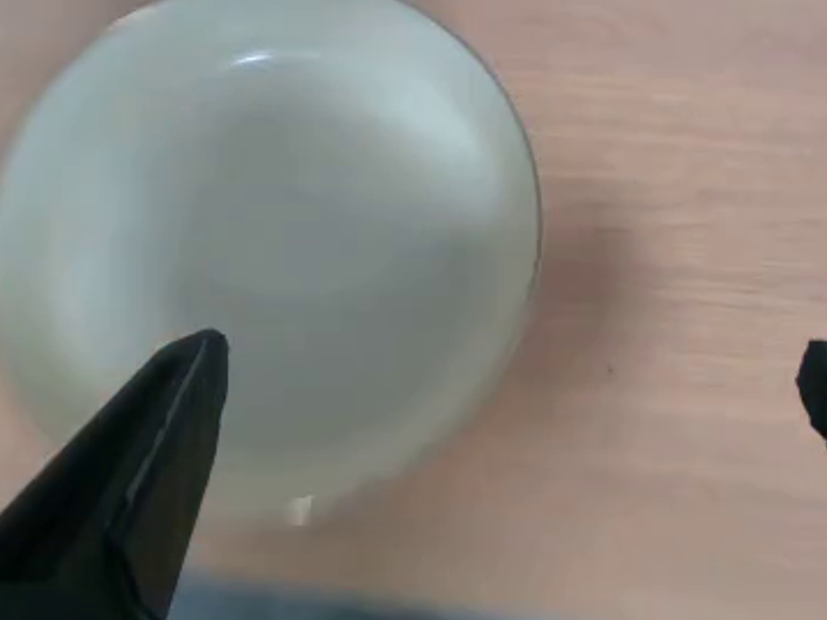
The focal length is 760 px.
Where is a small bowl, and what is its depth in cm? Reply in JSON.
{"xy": [266, 183], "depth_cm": 23.0}
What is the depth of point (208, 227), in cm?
23.0
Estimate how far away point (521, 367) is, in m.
0.21
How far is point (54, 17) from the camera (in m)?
0.25
